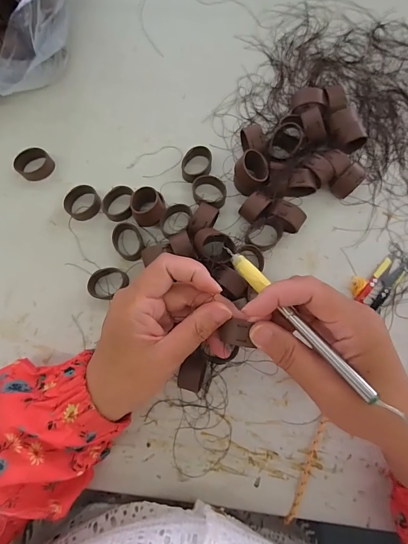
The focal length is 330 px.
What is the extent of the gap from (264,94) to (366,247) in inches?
7.81

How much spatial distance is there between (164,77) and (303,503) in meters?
0.440

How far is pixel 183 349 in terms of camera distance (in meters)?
0.237

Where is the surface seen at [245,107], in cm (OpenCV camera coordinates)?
(4.6, -18.3, 36.2)

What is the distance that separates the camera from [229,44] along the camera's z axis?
37.5cm

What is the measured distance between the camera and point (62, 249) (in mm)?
334

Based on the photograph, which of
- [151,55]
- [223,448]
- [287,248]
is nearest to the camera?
[223,448]

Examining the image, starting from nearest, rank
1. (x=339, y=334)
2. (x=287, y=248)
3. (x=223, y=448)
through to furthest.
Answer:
(x=339, y=334) < (x=223, y=448) < (x=287, y=248)

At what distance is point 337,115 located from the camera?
1.073 feet

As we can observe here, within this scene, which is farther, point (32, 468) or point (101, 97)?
point (101, 97)

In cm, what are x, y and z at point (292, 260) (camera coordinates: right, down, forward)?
(8.7, -1.2, 33.4)

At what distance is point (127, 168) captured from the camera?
1.148ft

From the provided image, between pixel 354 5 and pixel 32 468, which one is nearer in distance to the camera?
pixel 32 468

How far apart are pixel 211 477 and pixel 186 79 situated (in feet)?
1.317

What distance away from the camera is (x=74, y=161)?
1.154 feet

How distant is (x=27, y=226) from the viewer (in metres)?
0.339

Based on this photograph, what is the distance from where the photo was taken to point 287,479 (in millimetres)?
298

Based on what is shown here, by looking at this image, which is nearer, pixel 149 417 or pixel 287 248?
pixel 149 417

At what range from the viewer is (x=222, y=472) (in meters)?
0.297

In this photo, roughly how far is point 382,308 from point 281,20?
1.125 ft

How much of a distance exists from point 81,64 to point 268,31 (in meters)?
0.220

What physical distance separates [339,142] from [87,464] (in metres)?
0.352

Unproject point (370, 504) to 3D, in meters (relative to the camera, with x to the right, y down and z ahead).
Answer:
(0.140, 0.194, 0.296)
